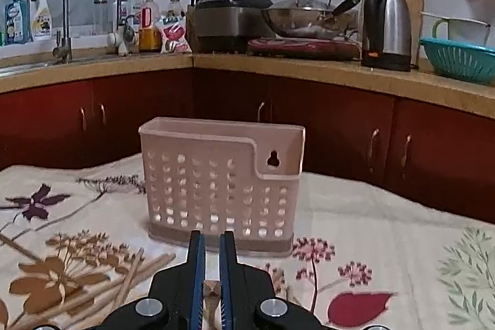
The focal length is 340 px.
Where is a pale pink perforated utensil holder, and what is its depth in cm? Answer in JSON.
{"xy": [213, 177], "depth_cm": 37.0}
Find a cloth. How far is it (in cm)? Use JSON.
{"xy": [374, 256], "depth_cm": 38.0}
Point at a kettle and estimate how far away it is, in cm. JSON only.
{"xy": [386, 47], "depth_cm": 77.0}
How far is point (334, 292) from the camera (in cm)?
32.5
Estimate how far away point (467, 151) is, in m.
0.541
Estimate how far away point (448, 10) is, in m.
0.891
